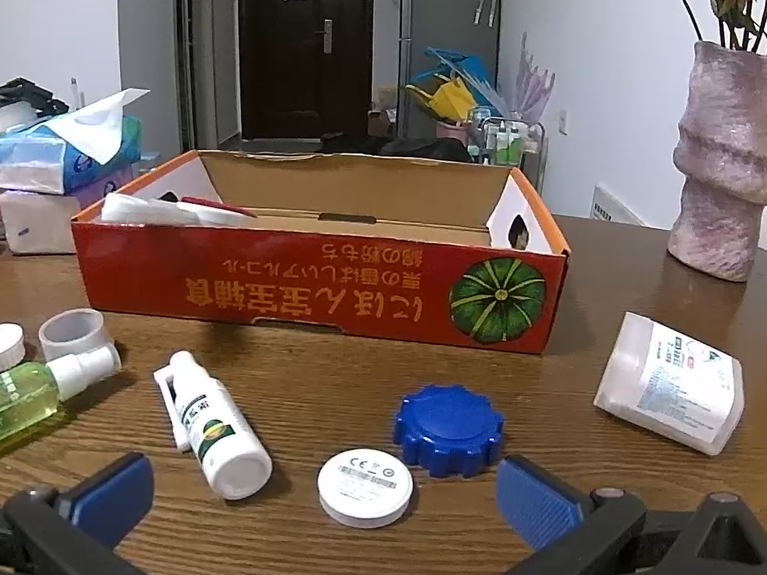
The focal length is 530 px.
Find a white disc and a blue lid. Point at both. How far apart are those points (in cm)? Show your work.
White disc: at (366, 487), depth ≈ 22.0 cm
Blue lid: at (450, 429), depth ≈ 24.0 cm
Gap in the image plane ≈ 4.6 cm
Depth gap = 24.0 − 22.0 = 2.0 cm
Total distance = √(gap in the image plane² + depth gap²) = √(4.6² + 2.0²) = 5.0 cm
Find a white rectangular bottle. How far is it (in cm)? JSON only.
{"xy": [674, 383], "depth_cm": 23.2}
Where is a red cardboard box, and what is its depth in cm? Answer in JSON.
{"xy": [325, 291], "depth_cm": 32.5}
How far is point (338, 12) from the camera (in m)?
3.976
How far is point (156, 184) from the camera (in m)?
0.439
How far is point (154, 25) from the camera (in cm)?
266.8
